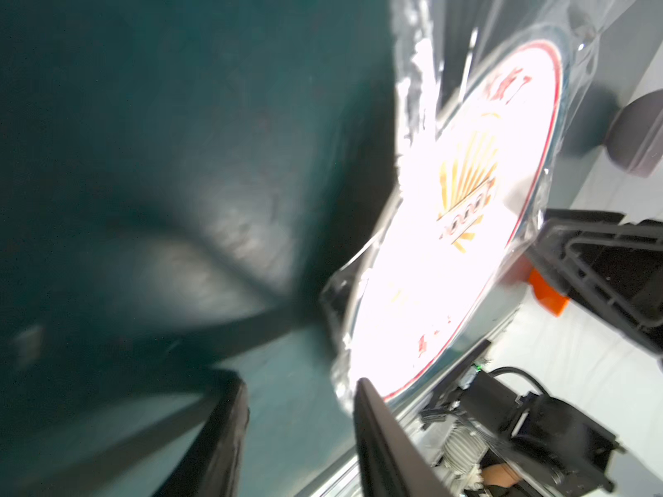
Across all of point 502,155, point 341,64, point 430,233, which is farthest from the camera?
point 502,155

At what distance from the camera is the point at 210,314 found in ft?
0.240

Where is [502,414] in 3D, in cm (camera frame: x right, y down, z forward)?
(21.9, 20.3, 39.2)

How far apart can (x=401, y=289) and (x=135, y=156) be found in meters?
0.125

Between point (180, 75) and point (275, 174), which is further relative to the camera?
point (275, 174)

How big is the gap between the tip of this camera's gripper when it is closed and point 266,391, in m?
0.021

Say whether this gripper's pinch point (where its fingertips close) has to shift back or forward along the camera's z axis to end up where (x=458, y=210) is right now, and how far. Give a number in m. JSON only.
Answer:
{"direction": "forward", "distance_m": 0.056}

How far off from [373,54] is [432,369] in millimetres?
293

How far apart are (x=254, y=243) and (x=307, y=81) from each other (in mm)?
39

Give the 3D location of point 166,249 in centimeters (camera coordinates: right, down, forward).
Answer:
(-3.6, 0.0, 5.7)

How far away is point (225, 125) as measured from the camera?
0.178ft

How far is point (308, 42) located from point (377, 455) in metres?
0.094

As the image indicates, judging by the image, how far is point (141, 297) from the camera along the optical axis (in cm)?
5.7

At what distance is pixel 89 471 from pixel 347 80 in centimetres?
11.5

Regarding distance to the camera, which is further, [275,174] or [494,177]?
[494,177]

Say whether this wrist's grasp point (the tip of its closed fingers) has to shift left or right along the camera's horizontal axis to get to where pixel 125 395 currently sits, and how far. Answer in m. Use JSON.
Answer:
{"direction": "left", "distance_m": 0.041}

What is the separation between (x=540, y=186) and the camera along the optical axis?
24.7cm

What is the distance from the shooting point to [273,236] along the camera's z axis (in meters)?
0.077

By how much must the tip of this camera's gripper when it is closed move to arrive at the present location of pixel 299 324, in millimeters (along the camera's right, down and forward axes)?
(-2, -22, 9)

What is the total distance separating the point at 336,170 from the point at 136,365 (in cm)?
7.1

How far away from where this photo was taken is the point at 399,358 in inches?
7.24

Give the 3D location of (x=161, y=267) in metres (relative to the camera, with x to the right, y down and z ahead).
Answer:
(-0.037, 0.004, 0.058)

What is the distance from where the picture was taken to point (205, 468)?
2.30 inches

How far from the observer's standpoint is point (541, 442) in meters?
0.350

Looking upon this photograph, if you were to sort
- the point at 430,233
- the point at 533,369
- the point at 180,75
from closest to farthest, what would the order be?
the point at 180,75 < the point at 430,233 < the point at 533,369

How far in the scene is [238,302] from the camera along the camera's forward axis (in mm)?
78

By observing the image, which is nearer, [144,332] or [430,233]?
[144,332]
